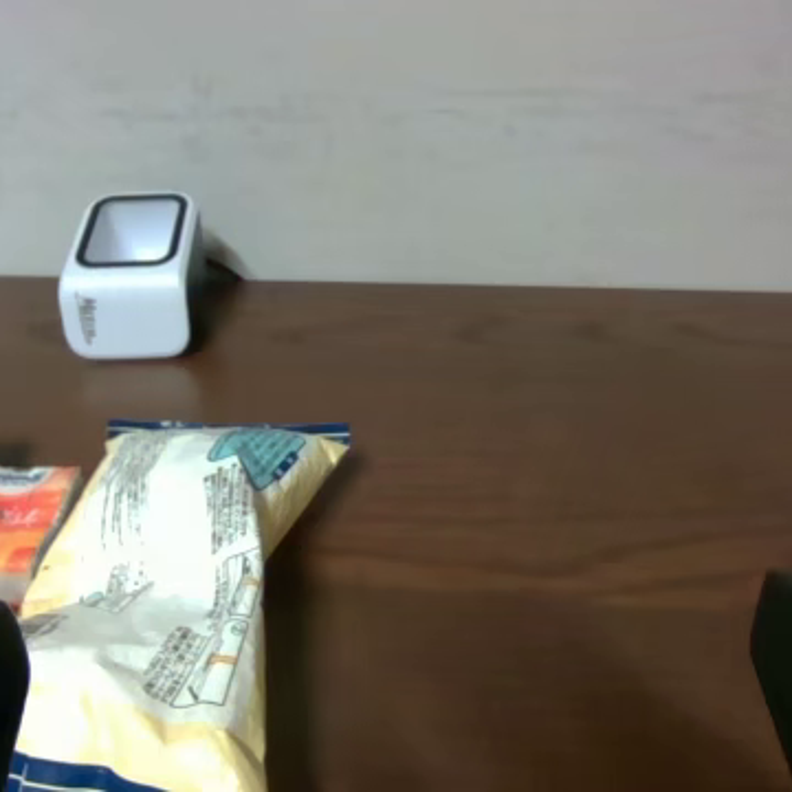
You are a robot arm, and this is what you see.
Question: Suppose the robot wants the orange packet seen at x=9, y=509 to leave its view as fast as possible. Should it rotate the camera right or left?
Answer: right

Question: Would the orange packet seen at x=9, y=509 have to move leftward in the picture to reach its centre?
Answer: no

